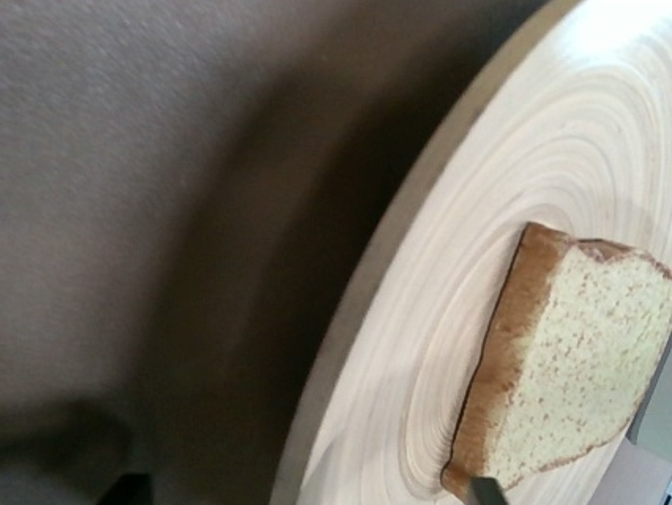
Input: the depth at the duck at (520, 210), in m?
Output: duck not found
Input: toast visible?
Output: yep
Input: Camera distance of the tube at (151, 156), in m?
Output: no tube in view
